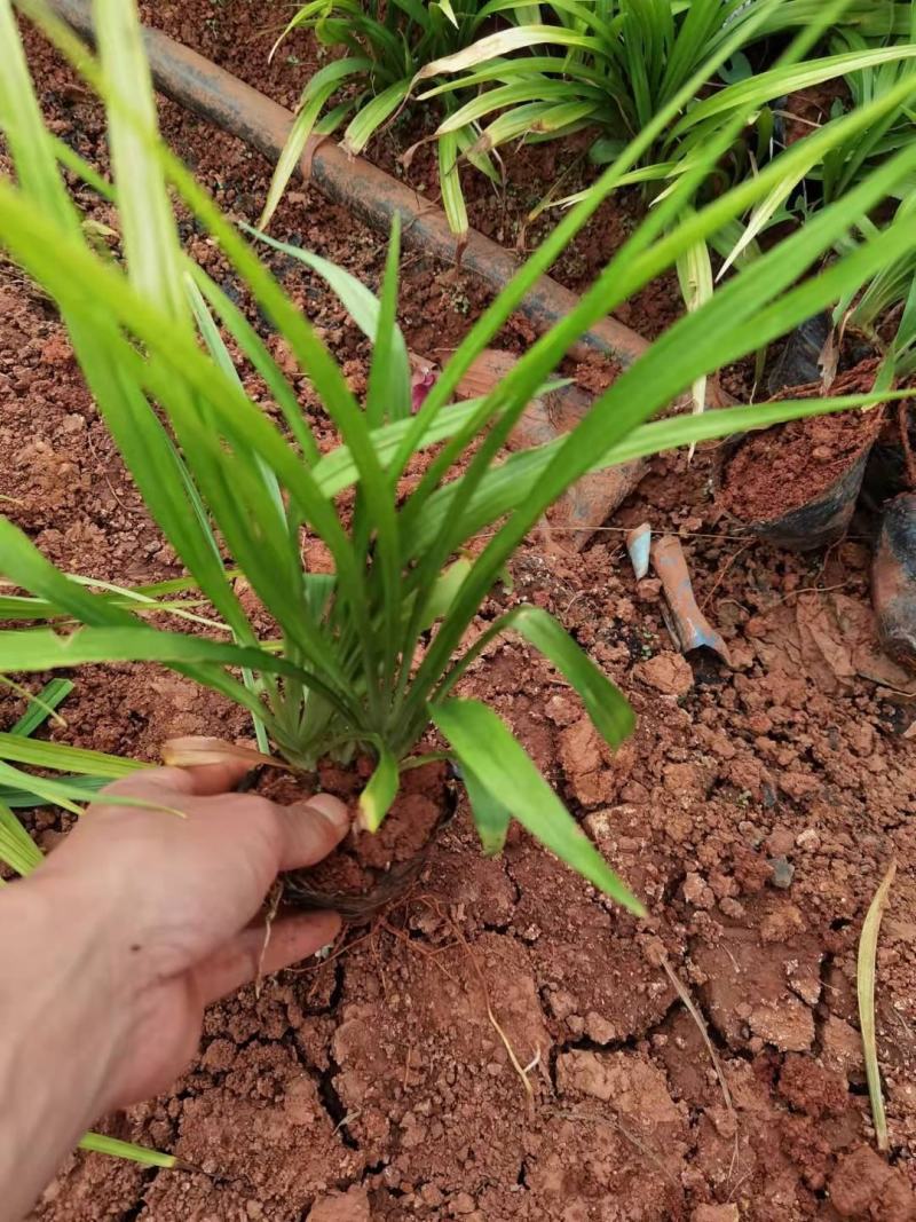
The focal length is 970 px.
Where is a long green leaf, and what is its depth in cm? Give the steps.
Pixel: (523, 790)
Endpoints: (444, 706), (638, 915)
Span in pixels = √((638 − 444)² + (915 − 706)²) = 285 px
Physical span ≈ 9.0 cm
Depth = focal length × physical span ÷ span in pixels = 970 × 9.0 ÷ 285 = 30.6 cm
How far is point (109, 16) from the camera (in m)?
0.293
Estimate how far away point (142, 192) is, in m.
0.303
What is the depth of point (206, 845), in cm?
35.9
